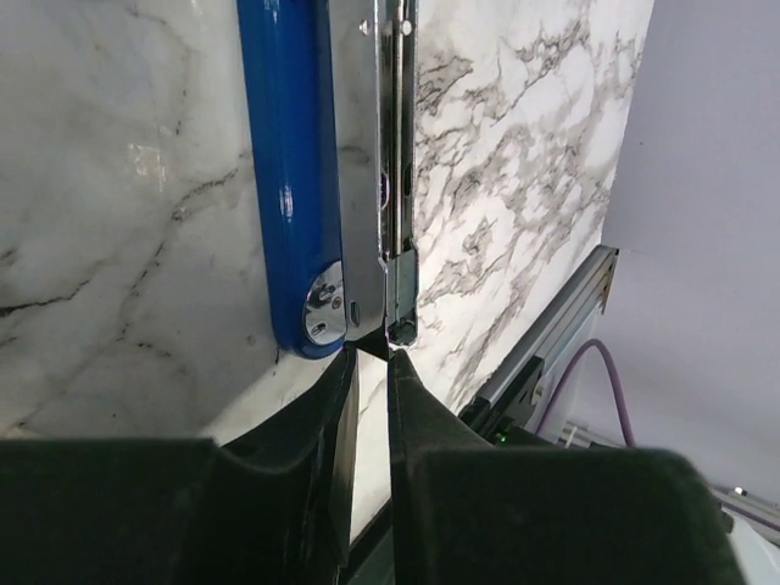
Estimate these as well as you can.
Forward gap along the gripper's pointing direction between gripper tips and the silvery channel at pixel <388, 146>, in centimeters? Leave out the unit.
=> 2.3
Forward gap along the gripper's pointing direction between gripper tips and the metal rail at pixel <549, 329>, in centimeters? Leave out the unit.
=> 18.4
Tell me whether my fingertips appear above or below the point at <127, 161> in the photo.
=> below
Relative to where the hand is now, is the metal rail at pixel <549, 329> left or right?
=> right
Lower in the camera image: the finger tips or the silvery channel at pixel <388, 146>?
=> the finger tips
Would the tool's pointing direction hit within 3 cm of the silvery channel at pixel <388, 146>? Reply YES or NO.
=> NO
